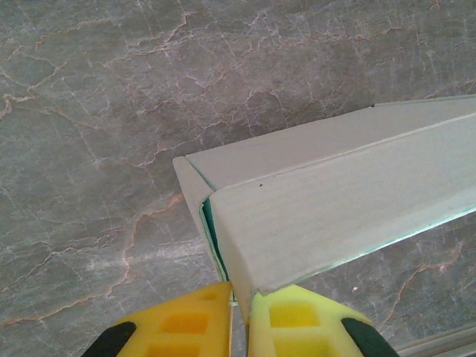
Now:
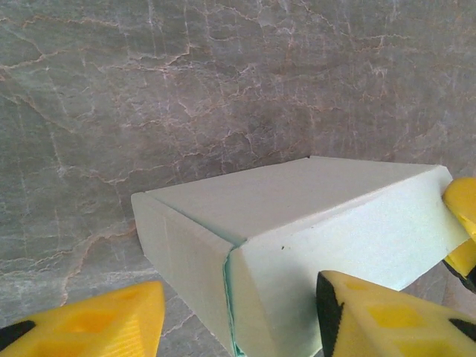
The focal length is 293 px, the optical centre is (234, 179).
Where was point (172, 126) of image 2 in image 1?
[186, 101]
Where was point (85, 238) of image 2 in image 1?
[131, 217]
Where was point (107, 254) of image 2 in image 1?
[153, 229]
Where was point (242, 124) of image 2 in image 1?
[264, 81]
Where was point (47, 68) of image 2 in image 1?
[62, 78]
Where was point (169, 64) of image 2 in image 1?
[168, 40]
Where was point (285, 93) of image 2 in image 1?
[312, 31]
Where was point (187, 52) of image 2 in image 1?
[184, 22]
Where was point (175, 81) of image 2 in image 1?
[179, 56]
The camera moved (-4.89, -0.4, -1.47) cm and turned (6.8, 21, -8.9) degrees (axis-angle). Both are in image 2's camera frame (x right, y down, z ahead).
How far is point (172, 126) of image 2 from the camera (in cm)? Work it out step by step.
In image 1: (186, 101)
Lens distortion: small
Without the rotation = (186, 101) rotated by (-6.8, -21, 8.9) degrees = (79, 114)
Shift in x = 79 - 172 = -93 px
Pixels from centre = 79 - 234 = -155 px
Depth = (focal length * move right - pixels from centre * move ahead) / shift = (293 * (-4.89) - (-155) * (-1.47)) / (-93) = (-1432.77 - 227.85) / (-93) = -1660.62 / (-93) = 17.9 cm
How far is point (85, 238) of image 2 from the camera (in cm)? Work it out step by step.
In image 1: (131, 217)
Lens distortion: small
Without the rotation = (131, 217) rotated by (-6.8, -21, 8.9) degrees = (-29, 236)
Shift in x = -29 - 85 = -114 px
Pixels from centre = -29 - 234 = -263 px
Depth = (focal length * move right - pixels from centre * move ahead) / shift = (293 * (-4.89) - (-263) * (-1.47)) / (-114) = (-1432.77 - 386.61) / (-114) = -1819.38 / (-114) = 16.0 cm
